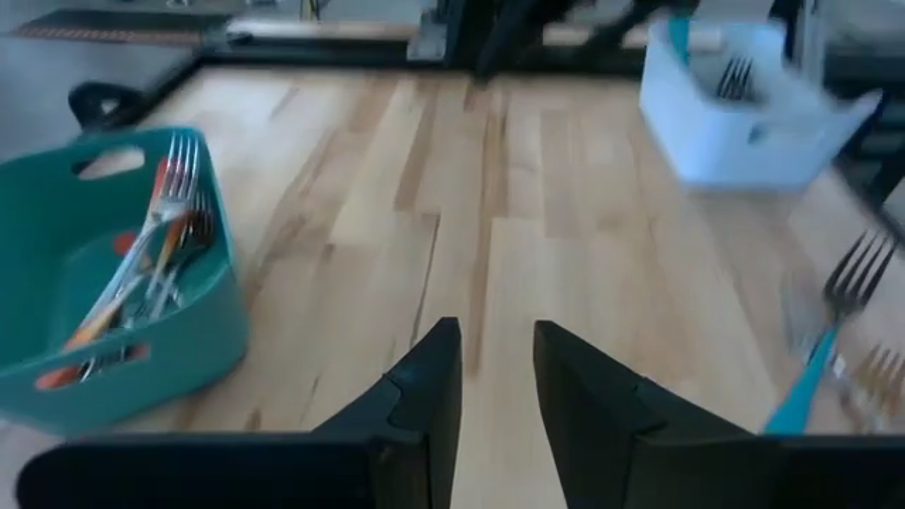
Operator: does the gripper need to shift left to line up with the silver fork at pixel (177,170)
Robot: Yep.
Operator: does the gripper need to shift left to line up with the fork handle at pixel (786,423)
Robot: Nope.
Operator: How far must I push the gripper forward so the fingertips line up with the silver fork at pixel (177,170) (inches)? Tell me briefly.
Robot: Looks like 9.7 inches.
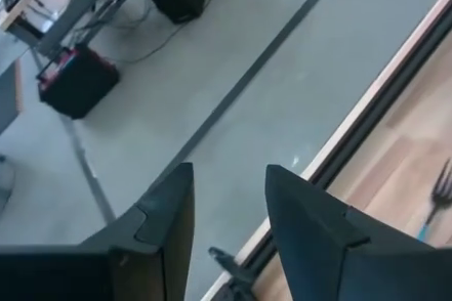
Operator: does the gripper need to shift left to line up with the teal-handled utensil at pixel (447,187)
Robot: Nope.
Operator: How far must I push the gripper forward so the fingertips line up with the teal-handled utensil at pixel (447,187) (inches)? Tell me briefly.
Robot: Looks like 8.7 inches.
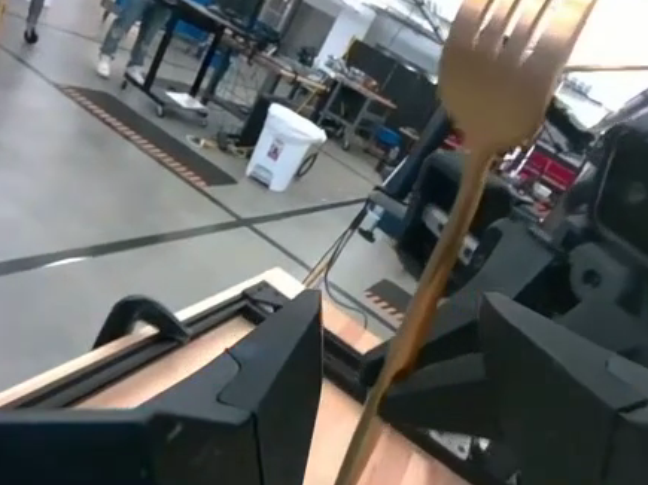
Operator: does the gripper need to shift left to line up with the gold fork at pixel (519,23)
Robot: Nope.
